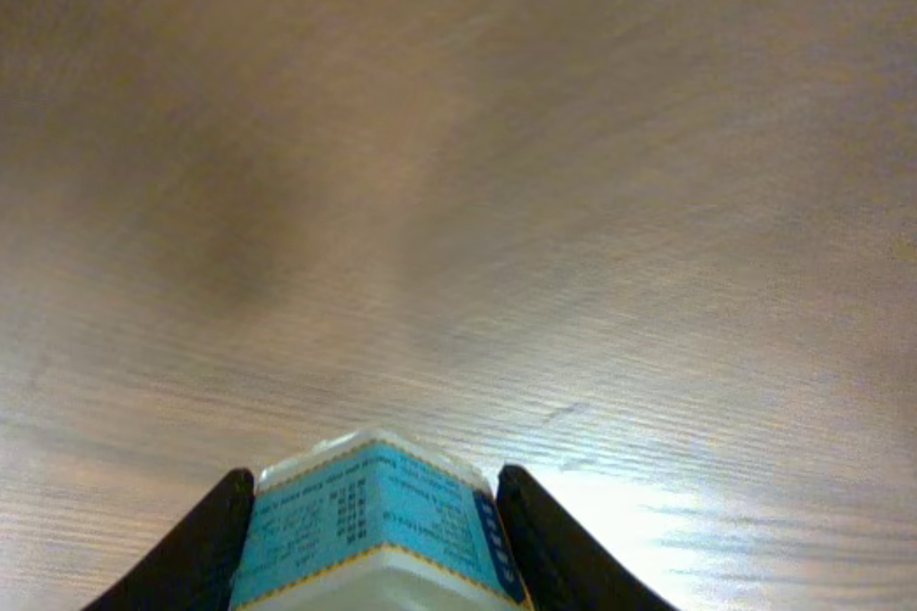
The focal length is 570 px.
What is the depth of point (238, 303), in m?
0.13
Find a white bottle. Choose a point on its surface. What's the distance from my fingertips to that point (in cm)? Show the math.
Where the fingertips would meet: pixel (377, 498), depth: about 9.5 cm
White bottle: pixel (375, 534), depth: about 6.8 cm
Ahead = object depth - fingertip depth = 6.8 - 9.5 = -2.7 cm
Right of the fingertips: about 0.0 cm
Down from the fingertips: about -0.5 cm
Distance = sqrt(ahead^2 + right^2 + down^2) = sqrt((-2.7)^2 + 0.0^2 + (-0.5)^2) = 2.7 cm
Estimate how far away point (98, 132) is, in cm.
12.1
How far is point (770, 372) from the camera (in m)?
0.17
